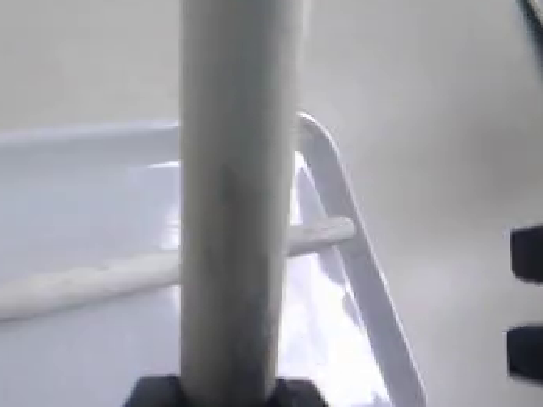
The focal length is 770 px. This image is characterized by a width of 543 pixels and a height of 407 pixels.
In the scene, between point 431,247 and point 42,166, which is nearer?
point 42,166

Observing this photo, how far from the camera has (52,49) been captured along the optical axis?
1.053ft

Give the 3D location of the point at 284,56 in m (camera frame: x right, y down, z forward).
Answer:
(0.001, -0.015, 0.081)

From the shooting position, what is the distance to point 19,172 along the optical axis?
0.949 ft

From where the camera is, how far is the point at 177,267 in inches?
12.79

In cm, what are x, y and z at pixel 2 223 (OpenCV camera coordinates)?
(-9.9, 0.7, 27.7)

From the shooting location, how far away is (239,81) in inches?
3.18

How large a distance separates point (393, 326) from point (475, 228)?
5.39 inches

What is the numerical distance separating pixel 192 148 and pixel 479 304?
429mm

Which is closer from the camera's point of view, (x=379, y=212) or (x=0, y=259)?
(x=0, y=259)

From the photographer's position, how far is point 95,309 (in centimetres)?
29.3

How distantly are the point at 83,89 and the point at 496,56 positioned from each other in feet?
1.305

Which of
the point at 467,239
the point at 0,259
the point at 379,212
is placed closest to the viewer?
the point at 0,259

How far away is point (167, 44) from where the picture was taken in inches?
14.59

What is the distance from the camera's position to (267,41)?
0.079 meters

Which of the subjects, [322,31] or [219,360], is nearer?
[219,360]

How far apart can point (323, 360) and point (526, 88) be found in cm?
36.9

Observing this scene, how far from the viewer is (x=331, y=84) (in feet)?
1.492

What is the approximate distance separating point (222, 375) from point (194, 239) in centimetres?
2.0

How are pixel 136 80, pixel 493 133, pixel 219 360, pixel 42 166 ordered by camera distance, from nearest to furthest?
pixel 219 360, pixel 42 166, pixel 136 80, pixel 493 133

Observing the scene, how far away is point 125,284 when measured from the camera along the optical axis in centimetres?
30.4

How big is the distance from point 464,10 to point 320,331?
0.339 m

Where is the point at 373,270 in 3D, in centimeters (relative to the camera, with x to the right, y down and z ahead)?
(5.4, 3.6, 41.0)
